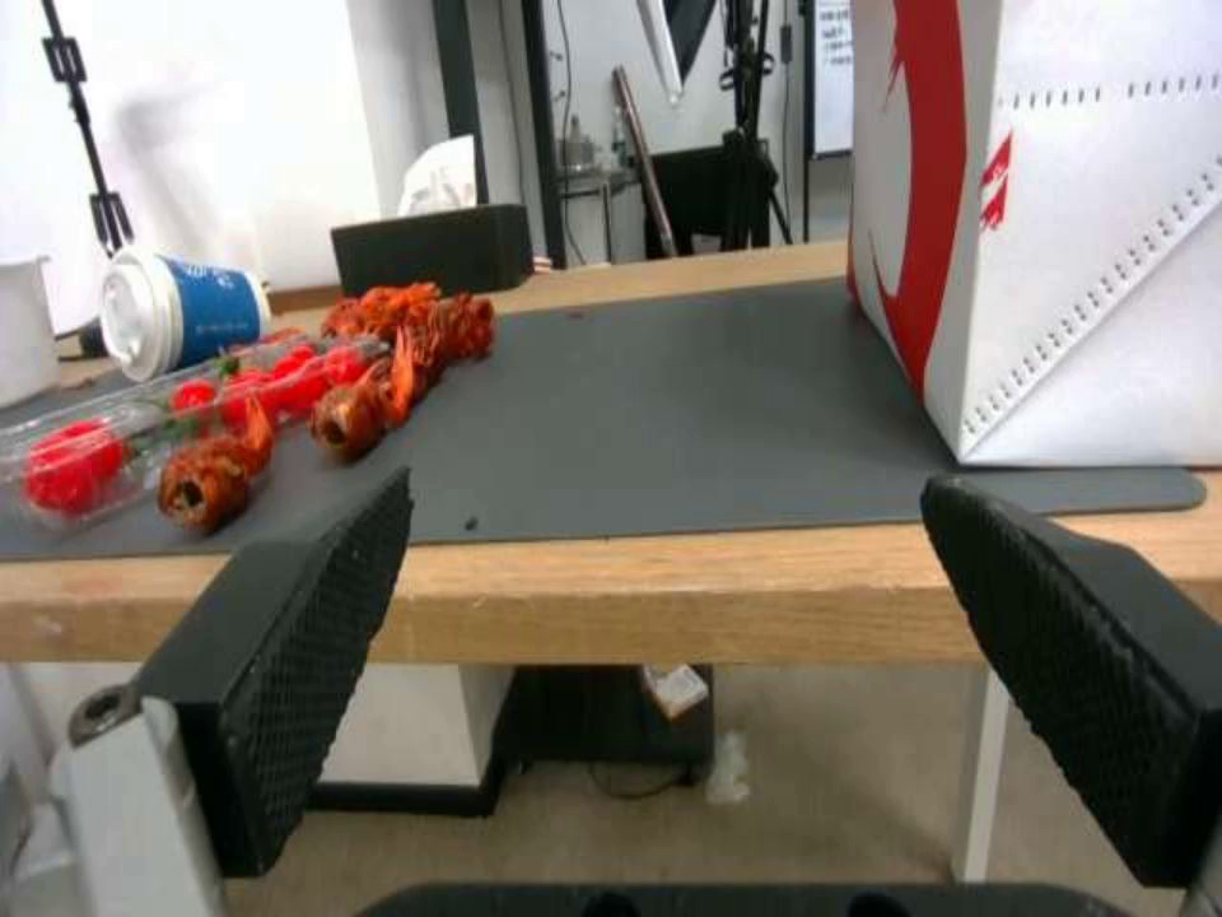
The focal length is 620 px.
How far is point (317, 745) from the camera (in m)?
0.087
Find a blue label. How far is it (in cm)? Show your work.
Pixel: (218, 301)
Endpoints: (181, 310), (256, 299)
Apparent size = sqrt((256 - 181)^2 + (310 - 299)^2) = 76 px
True size ≈ 7.2 cm
Depth = focal length * true size / apparent size = 620 * 7.2 / 76 = 58.7 cm
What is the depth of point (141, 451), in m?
0.331
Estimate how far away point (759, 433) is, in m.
0.301
